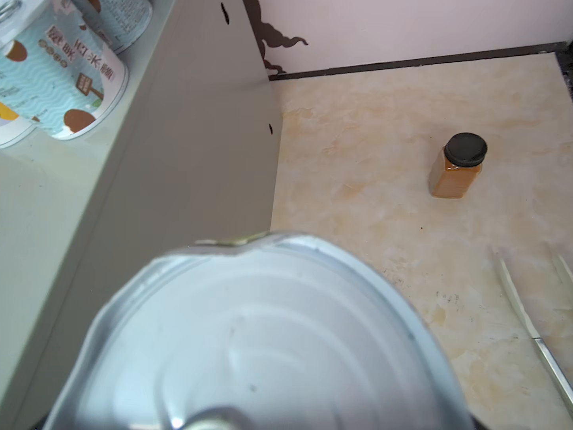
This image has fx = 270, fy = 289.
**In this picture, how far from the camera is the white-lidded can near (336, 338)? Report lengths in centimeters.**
5.8 cm, roughly.

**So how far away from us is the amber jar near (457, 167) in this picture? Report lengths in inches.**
About 13.7 in.

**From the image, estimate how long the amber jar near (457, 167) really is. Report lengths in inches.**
Roughly 4.0 in at its longest.

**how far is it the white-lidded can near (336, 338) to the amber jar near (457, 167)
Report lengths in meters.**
Around 0.385 m.

